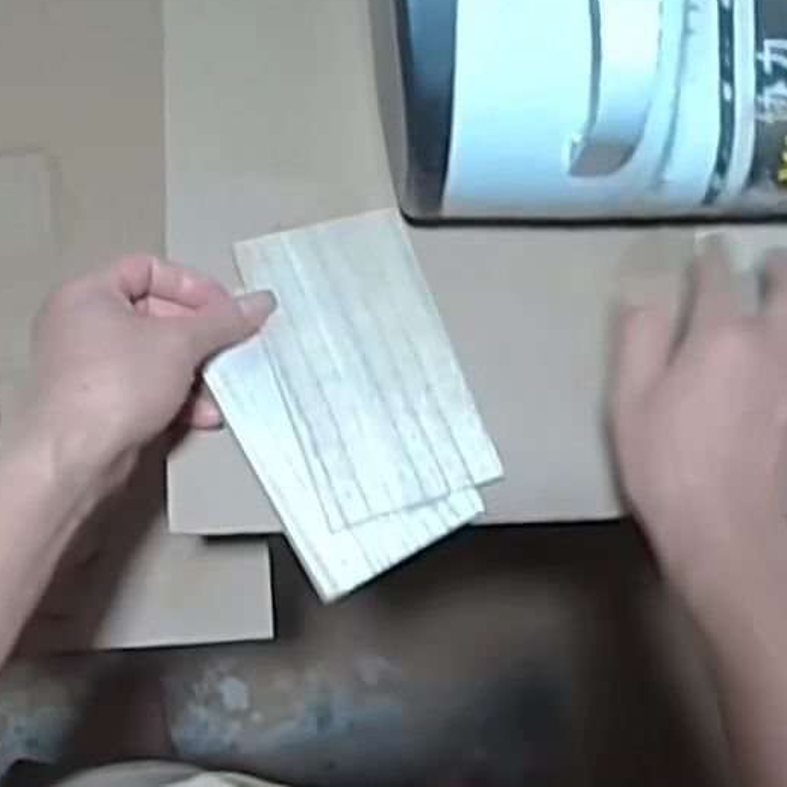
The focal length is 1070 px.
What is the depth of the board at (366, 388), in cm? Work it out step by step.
Edge pixels: (314, 224), (419, 508)
Real size ≈ 15.8 cm
Apparent size = √((419 - 314)² + (508 - 224)²) = 303 px
Depth = focal length × real size / apparent size = 1070 × 15.8 / 303 = 55.8 cm
